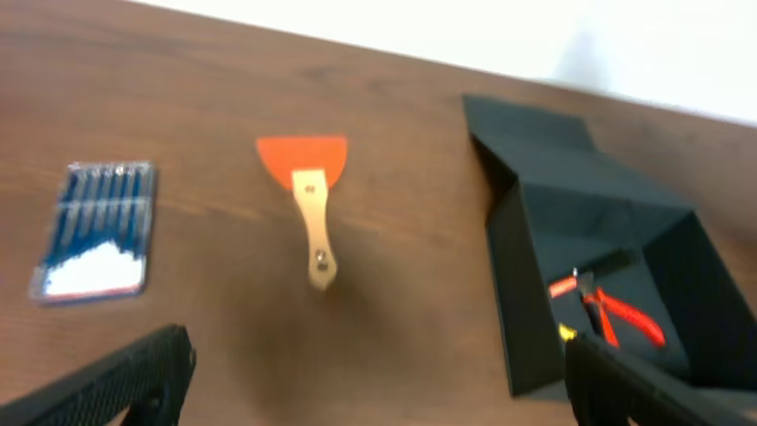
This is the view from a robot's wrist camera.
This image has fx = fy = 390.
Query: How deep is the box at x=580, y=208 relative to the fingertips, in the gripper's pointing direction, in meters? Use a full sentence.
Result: Moving straight along its axis, the tool tip reaches the level of the box at x=580, y=208 after 0.285 meters.
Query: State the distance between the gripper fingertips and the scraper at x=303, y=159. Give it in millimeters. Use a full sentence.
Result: From the fingertips, the distance to the scraper at x=303, y=159 comes to 346 millimeters.
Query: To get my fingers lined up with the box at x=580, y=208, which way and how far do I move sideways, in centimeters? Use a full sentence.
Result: To line the gripper up with the box at x=580, y=208, it needs to move 20.4 centimeters to the right.
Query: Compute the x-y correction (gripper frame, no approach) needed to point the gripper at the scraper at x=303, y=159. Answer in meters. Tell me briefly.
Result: You'd move 0.085 meters to the left and 0.058 meters down.
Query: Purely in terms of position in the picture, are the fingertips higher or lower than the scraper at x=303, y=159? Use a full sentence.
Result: In the picture, the fingertips appear lower than the scraper at x=303, y=159.
